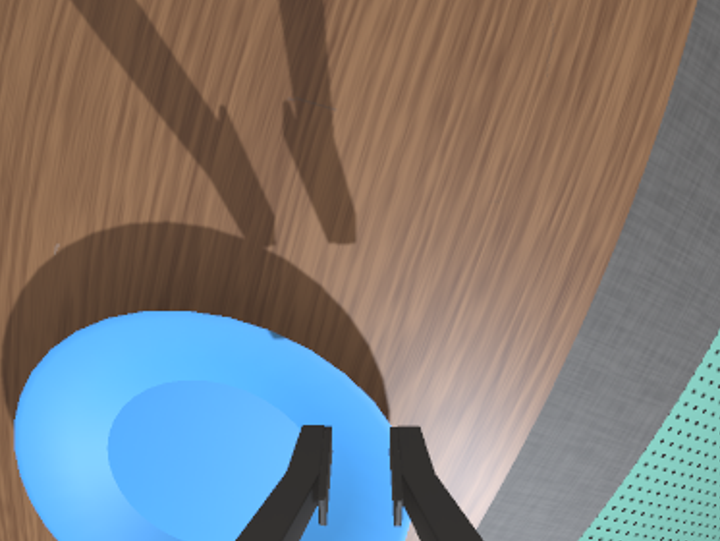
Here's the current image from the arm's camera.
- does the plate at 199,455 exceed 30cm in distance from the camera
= Nope
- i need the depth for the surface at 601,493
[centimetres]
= 22.2
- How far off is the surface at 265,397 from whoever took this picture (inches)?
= 7.5
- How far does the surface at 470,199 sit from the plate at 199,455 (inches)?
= 5.4
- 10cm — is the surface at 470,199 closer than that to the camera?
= Nope
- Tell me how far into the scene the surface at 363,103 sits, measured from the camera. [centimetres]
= 16.6
